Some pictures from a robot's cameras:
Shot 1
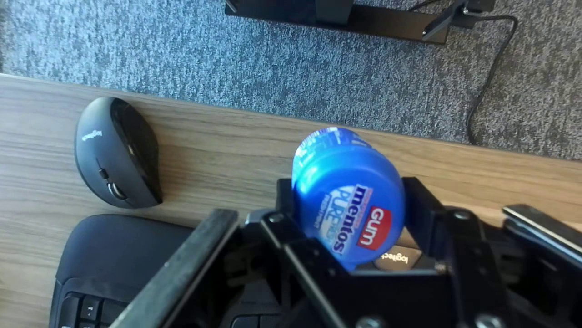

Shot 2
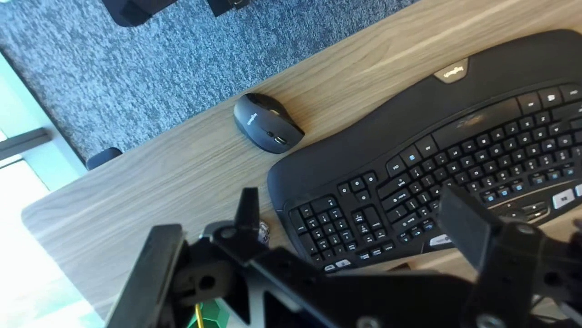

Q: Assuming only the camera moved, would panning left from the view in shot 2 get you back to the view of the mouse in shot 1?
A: no
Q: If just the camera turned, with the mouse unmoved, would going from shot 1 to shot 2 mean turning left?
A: yes
